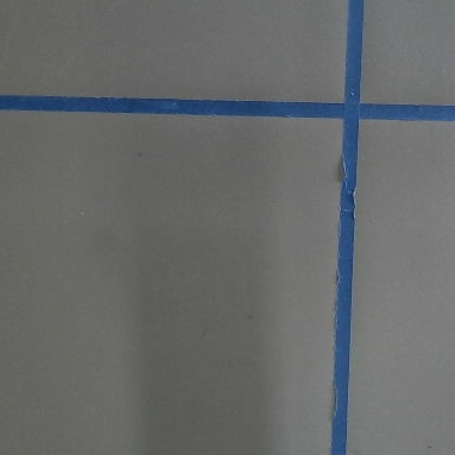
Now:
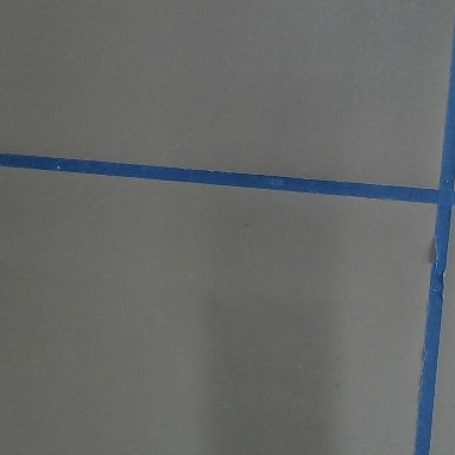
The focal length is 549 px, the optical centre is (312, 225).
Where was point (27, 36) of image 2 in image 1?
out of view
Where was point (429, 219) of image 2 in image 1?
[336, 135]
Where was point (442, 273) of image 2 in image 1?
[352, 192]
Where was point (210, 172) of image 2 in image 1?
[97, 99]
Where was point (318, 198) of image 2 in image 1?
[217, 121]
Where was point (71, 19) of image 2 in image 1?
out of view
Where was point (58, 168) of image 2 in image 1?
out of view
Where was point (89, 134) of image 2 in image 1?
out of view
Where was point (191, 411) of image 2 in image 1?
[97, 358]
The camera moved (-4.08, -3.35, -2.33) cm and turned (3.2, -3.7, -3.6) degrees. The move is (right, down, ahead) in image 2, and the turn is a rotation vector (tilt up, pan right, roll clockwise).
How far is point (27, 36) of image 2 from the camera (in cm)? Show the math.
Match in image 1: out of view, so can't triangulate
Estimated depth ≈ 42.3 cm
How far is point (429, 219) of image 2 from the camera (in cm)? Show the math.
Match in image 1: (336, 135)
Lens distortion: small
With the camera's turn undone = (336, 135) rotated by (-3.2, 3.7, 3.6) degrees = (376, 169)
Disparity in x = 376 - 429 = -53 px
Pixels from centre = 376 - 312 = 64 px
Depth = (focal length × move right - pixels from centre × move ahead) / disparity = (549 × (-4.08) - 64 × (-2.33)) / (-53) = (-2239.92 - (-149.12)) / (-53) = -2090.8 / (-53) = 39.4 cm
